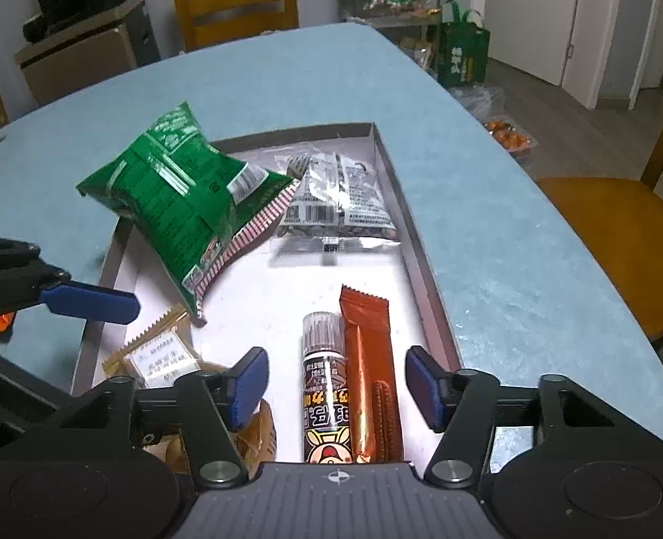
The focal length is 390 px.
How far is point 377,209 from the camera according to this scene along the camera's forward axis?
0.812 feet

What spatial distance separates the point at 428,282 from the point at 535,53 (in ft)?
8.698

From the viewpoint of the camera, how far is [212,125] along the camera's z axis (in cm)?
39.4

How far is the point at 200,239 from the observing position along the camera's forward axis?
21.7 cm

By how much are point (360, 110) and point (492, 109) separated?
150.7cm

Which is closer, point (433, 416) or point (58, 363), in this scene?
point (433, 416)

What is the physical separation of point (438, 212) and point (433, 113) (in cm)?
15.2

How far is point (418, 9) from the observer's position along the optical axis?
3.889 ft

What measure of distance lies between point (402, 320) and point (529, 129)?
1918mm

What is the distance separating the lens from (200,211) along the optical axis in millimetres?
214

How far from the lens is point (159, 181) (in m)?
0.209

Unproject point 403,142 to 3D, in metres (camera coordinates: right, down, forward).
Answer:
(0.065, -0.115, 0.338)

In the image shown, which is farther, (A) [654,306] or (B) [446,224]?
(A) [654,306]

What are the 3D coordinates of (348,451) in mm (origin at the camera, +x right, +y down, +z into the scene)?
(7, 79, 158)

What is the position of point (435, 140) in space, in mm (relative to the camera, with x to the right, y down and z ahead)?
(95, -119, 338)

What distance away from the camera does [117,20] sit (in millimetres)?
878

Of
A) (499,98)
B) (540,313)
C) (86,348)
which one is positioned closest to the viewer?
(86,348)

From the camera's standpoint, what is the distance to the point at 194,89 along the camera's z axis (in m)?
0.469

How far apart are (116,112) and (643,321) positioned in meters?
0.935

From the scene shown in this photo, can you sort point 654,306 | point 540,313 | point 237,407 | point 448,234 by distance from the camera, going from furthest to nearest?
1. point 654,306
2. point 448,234
3. point 540,313
4. point 237,407

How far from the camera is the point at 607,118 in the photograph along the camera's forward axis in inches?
70.25

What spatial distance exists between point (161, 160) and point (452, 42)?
1529mm

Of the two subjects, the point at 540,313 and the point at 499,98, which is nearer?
the point at 540,313
